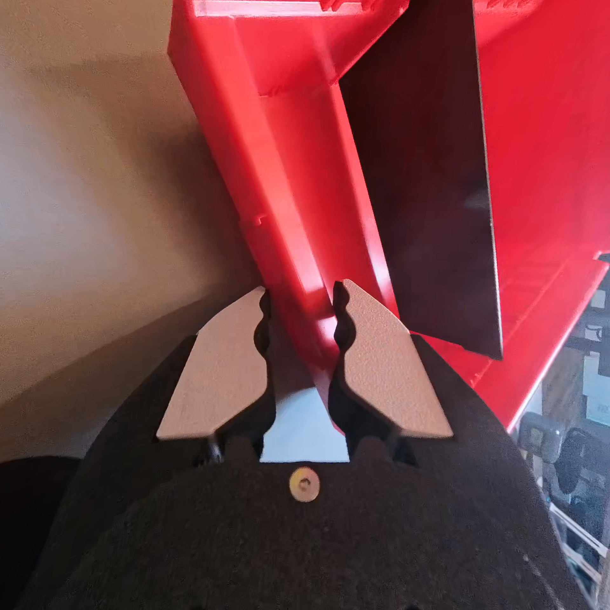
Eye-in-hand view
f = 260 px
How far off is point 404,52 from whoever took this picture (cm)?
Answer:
12.6cm
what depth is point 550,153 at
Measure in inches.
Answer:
9.4in
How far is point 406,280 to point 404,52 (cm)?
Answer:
12.8cm
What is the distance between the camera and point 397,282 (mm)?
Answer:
198mm
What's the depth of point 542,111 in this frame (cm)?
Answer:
22.8cm
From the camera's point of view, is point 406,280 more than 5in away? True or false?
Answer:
True
